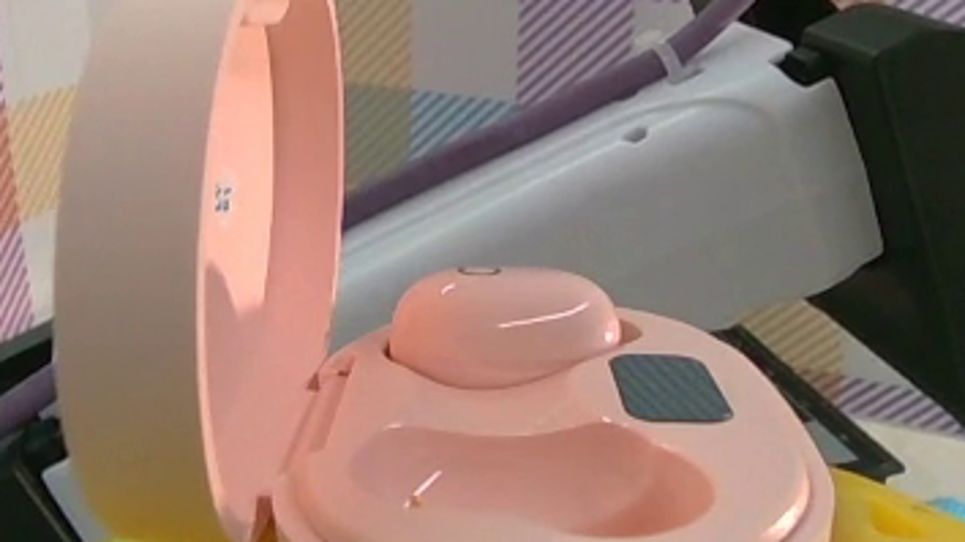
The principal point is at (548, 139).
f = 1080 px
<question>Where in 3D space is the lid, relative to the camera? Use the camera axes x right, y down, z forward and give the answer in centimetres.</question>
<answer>(-2.3, 1.8, 6.4)</answer>
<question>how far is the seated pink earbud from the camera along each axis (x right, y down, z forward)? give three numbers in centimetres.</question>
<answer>(-0.6, 1.6, 8.8)</answer>
